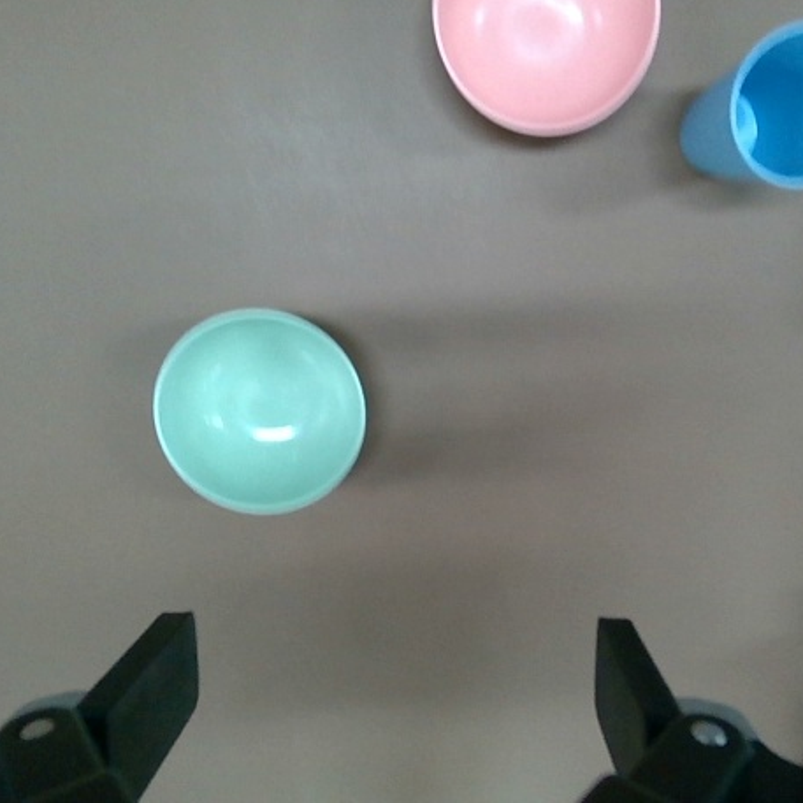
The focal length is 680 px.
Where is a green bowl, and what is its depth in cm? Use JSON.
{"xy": [257, 390], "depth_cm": 48.3}
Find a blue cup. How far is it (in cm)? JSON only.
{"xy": [788, 122], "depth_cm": 44.0}
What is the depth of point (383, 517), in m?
0.52
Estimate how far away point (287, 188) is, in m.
0.47
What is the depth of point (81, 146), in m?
0.45
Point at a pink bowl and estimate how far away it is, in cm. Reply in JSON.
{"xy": [545, 39], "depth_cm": 44.1}
